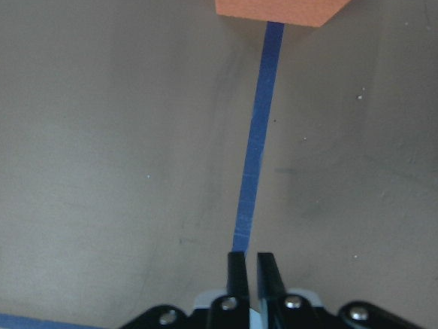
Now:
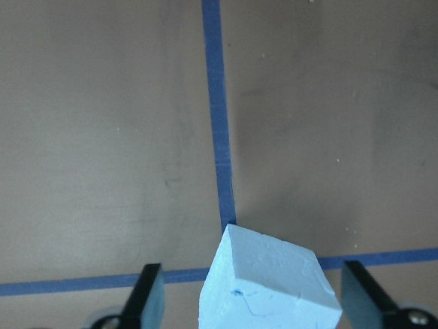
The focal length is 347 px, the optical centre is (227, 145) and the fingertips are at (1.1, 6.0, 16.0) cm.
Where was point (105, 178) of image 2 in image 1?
[121, 222]
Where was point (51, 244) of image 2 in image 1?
[45, 278]
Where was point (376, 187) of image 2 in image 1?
[388, 293]
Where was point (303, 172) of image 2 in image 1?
[319, 260]
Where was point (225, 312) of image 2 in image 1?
out of view
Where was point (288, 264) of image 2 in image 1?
out of view
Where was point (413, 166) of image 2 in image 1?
[427, 278]
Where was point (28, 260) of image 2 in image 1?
[16, 290]
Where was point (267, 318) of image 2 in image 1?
out of view
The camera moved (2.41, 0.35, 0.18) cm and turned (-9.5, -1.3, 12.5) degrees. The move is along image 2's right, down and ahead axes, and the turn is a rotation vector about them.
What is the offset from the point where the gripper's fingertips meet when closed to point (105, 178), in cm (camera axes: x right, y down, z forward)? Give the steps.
Match in image 1: (121, 222)
Lens distortion: small
Corrected for the turn = (121, 222) rotated by (9.5, 1.3, -12.5) degrees = (145, 183)
Shift in x = 145 - 105 = 40 px
Pixels from centre = 145 - 227 = -82 px
Depth = (focal length · move right - pixels from centre · move ahead) / shift = (347 · 2.41 - (-82) · 0.18) / 40 = (836.27 - (-14.76)) / 40 = 851.03 / 40 = 21.3 cm
Right of the camera = (x - centre x) · depth / focal length = (105 - 227) · 21.3 / 347 = -7.5 cm
Down from the camera = (y - centre y) · depth / focal length = (178 - 145) · 21.3 / 347 = 2.0 cm
Offset = (right, down, depth) - fingertips = (-7.5, 2.0, 21.3) - (1.1, 6.0, 16.0) = (-8.6, -4.0, 5.3) cm
Between the fingers? no
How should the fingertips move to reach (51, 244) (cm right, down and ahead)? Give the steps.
Match in image 1: (45, 278)
Lens distortion: small
Corrected for the turn = (45, 278) rotated by (9.5, 1.3, -12.5) degrees = (89, 247)
Shift in x = 89 - 51 = 38 px
Pixels from centre = 89 - 227 = -138 px
Depth = (focal length · move right - pixels from centre · move ahead) / shift = (347 · 2.41 - (-138) · 0.18) / 38 = (836.27 - (-24.84)) / 38 = 861.11 / 38 = 22.7 cm
Right of the camera = (x - centre x) · depth / focal length = (51 - 227) · 22.7 / 347 = -11.5 cm
Down from the camera = (y - centre y) · depth / focal length = (244 - 145) · 22.7 / 347 = 6.5 cm
Offset = (right, down, depth) - fingertips = (-11.5, 6.5, 22.7) - (1.1, 6.0, 16.0) = (-12.6, 0.5, 6.7) cm
Between the fingers? no
